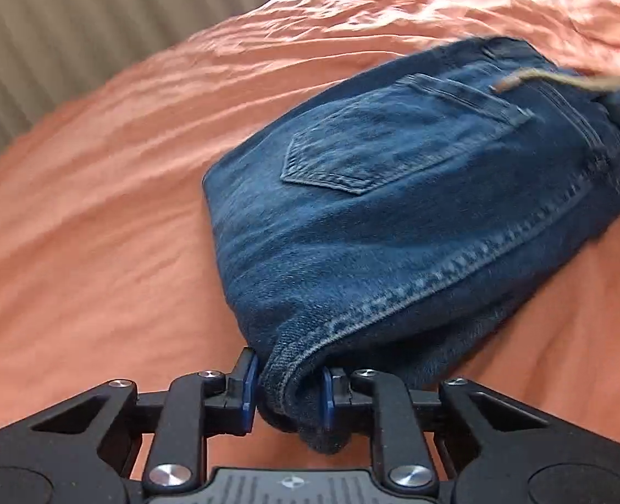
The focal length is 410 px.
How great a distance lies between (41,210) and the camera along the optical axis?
49.0 centimetres

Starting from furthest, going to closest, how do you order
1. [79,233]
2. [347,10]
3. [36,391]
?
1. [347,10]
2. [79,233]
3. [36,391]

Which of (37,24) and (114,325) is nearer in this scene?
(114,325)

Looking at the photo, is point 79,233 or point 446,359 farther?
point 79,233

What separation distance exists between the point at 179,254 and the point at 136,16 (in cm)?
153.9

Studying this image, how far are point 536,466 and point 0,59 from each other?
2.025 meters

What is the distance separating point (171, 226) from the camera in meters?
0.358

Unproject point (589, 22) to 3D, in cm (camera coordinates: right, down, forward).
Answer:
(42.1, -34.0, 43.2)

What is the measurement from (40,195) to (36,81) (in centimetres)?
134.9

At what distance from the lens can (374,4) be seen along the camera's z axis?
648 mm

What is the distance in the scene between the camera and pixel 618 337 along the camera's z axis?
0.535ft

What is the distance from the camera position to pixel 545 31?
443mm

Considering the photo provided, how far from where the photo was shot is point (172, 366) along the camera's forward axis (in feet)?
0.795

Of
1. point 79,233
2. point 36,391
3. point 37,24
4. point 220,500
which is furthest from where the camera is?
point 37,24

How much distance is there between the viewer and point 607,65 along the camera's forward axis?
0.341m

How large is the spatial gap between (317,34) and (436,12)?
0.646 feet

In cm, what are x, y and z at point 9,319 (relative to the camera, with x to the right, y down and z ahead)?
(-31.2, 7.0, 34.0)

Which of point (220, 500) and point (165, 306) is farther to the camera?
point (165, 306)

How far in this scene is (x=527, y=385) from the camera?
16.6 cm

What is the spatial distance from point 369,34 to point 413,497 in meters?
0.614

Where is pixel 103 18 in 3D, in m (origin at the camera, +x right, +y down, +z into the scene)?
(-0.846, -0.976, 1.347)

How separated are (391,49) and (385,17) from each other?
0.152 meters

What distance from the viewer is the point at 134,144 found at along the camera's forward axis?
52.3 cm
